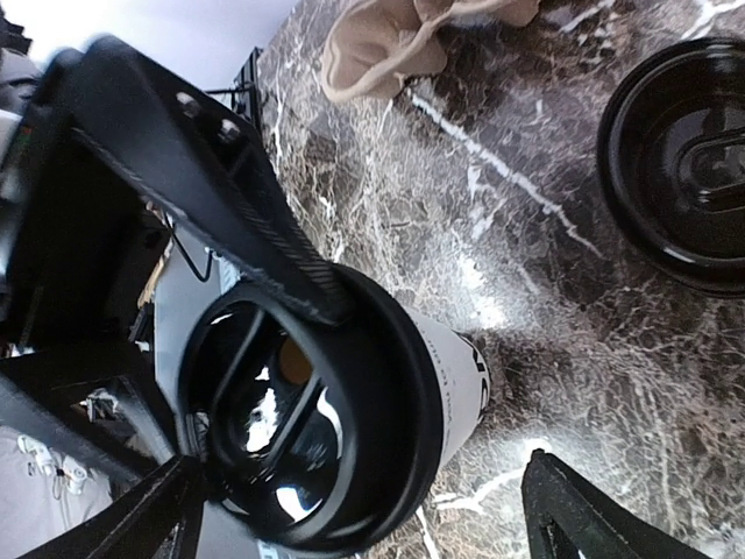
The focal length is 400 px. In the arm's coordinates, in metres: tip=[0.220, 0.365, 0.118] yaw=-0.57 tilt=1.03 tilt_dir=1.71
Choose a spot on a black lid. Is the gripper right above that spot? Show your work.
Black lid: pixel (671, 142)
Spot straight below the gripper: (362, 482)
Error right in the image ≈ 0.085 m
Error up in the image ≈ 0.104 m
Image right, in the arm's axes = (cos(yaw), sin(yaw)) = (cos(-0.57), sin(-0.57)) = (0.842, -0.540)
Image up, in the arm's axes = (-sin(yaw), cos(yaw)) = (0.540, 0.842)
Move = error right * image right + error up * image up = 0.085 * (0.842, -0.540) + 0.104 * (0.540, 0.842) = (0.128, 0.042) m
Target = tip + move = (0.220, 0.365) + (0.128, 0.042) = (0.348, 0.407) m
Distance to move = sqrt(0.128^2 + 0.042^2) = 0.135 m
Lined up (within 0.02 m)? 0.135 >= 0.02, so no
